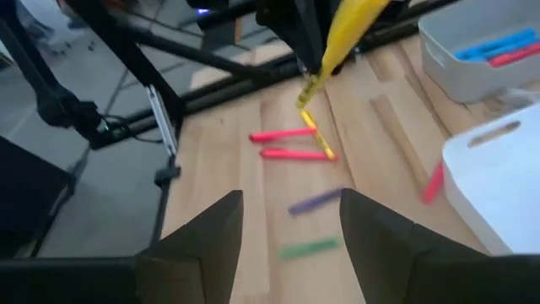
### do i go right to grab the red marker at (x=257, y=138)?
no

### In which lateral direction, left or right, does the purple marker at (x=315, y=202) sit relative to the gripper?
right

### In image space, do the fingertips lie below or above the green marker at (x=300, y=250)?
above

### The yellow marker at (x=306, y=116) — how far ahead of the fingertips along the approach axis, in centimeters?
39.1

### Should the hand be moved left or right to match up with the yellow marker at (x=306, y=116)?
right

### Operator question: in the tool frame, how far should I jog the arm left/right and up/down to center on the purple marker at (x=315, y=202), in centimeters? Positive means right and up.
5.9, -14.9

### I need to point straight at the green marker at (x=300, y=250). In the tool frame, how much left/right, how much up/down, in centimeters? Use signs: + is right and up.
3.4, -19.3

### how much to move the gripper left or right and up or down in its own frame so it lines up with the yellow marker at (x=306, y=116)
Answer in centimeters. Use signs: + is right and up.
6.0, -5.6

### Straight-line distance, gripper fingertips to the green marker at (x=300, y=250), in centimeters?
28.0

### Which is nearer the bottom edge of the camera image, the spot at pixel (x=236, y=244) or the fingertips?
the spot at pixel (x=236, y=244)

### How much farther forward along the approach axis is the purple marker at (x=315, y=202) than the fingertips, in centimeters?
25.0

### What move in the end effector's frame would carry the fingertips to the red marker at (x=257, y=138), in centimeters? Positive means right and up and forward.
-2.9, -9.6, 39.1

